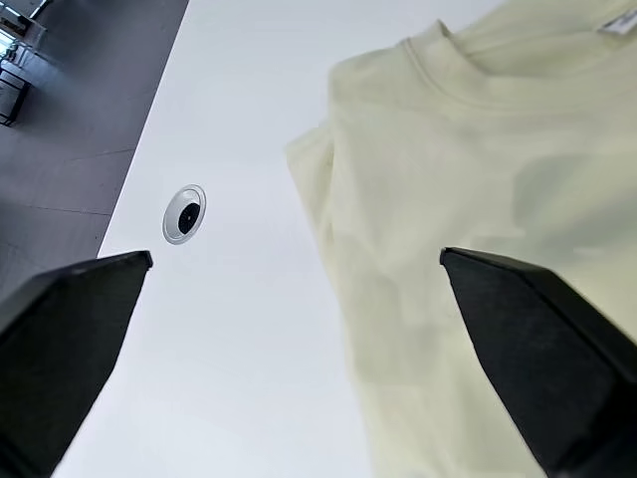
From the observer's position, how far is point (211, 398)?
0.758ft

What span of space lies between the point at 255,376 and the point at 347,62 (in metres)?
0.250

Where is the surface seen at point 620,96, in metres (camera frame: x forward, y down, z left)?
(0.140, -0.074, -0.143)

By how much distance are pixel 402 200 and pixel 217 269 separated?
0.171 metres

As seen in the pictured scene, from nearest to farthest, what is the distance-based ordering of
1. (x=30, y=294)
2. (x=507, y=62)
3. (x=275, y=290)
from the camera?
(x=30, y=294)
(x=507, y=62)
(x=275, y=290)

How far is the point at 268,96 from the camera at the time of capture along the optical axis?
300 mm

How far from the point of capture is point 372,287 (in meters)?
0.184

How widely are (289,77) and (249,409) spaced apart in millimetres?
289

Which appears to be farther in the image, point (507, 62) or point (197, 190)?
point (197, 190)

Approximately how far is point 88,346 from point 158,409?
0.232 metres

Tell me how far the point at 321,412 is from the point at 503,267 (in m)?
0.153

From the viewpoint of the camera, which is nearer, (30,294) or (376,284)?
(30,294)

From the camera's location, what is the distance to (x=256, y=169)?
0.277 m

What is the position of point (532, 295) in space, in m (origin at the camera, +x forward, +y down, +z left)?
(0.061, 0.009, -0.043)

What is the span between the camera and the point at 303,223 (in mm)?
229

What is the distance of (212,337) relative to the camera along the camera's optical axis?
0.819 ft

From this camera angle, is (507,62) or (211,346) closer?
(507,62)

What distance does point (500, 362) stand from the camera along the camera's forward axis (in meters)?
0.073

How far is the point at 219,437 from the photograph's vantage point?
0.216 metres

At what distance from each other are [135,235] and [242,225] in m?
0.177

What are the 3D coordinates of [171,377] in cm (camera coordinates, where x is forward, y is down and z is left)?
(26.0, 10.8, 12.6)

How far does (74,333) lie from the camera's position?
2.61 inches

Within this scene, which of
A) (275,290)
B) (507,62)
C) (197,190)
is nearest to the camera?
(507,62)
